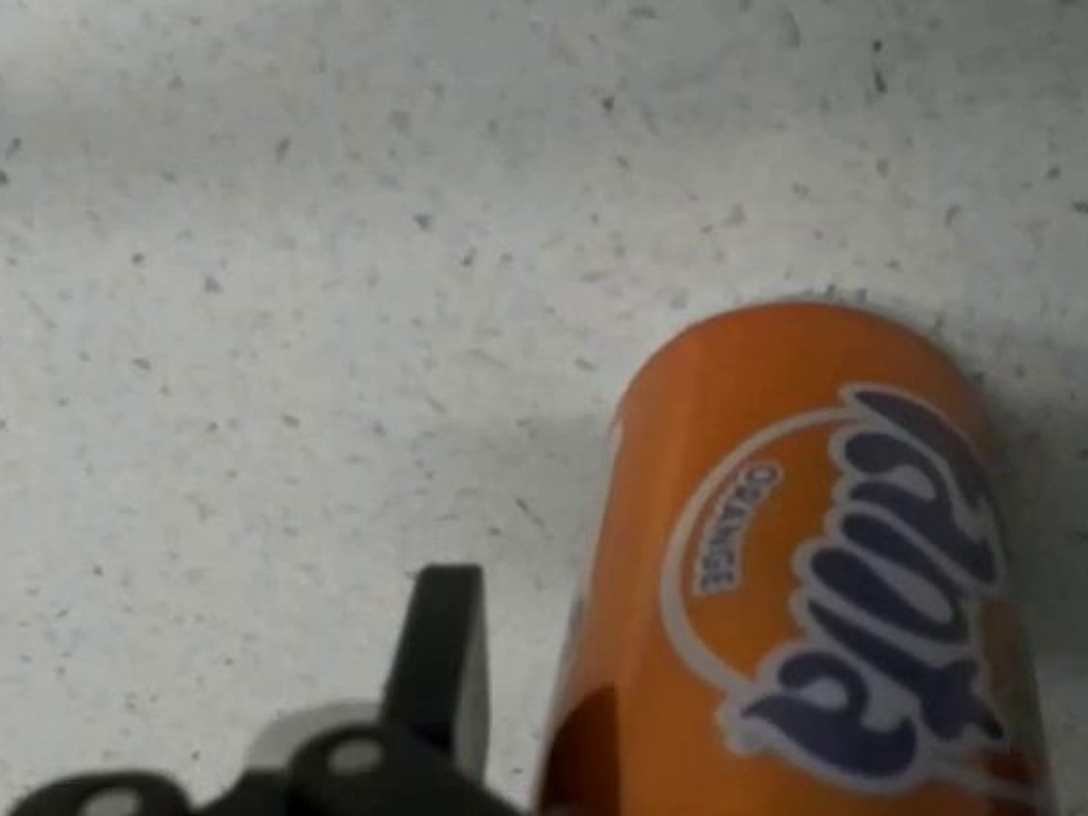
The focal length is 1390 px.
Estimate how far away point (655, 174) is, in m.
0.18
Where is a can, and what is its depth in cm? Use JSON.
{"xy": [799, 708], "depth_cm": 13.4}
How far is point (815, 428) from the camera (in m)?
0.17
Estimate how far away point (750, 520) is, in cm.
15.5
